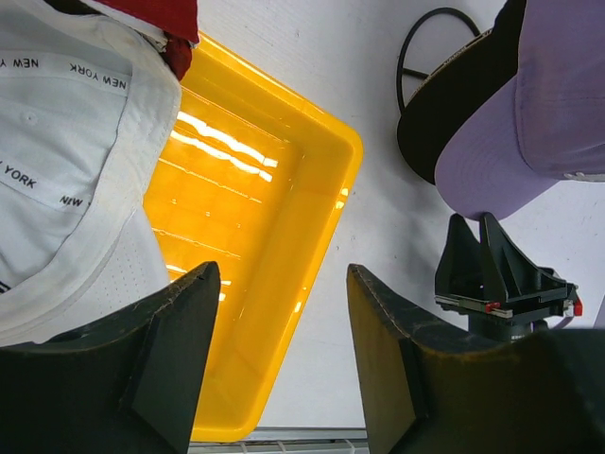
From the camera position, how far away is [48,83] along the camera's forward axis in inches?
8.36

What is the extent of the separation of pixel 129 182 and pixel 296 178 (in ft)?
0.447

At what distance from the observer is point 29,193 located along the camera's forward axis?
0.707 ft

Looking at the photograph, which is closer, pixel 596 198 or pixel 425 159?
pixel 425 159

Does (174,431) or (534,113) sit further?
(534,113)

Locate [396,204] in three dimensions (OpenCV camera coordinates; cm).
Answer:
(10.8, -2.8, 39.5)

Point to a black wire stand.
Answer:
(425, 47)

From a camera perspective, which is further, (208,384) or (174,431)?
(208,384)

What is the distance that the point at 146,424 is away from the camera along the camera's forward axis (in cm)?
7.9

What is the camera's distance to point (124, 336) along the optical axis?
0.075m

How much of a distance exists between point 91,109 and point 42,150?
0.038 meters

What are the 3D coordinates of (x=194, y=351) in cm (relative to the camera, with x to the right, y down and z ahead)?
(-3.1, 3.7, 11.5)

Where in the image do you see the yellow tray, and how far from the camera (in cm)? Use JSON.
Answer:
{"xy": [265, 218], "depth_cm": 32.0}

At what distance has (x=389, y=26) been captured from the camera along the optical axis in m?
0.349

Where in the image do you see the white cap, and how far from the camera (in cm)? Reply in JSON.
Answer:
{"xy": [76, 142], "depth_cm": 22.4}

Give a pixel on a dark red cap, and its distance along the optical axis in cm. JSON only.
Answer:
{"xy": [161, 19], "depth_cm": 14.0}

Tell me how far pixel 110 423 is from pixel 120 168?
0.206 metres

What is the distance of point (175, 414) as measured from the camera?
0.098 m

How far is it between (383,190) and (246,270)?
0.541ft

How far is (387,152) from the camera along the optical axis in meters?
0.376

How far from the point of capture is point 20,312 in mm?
199
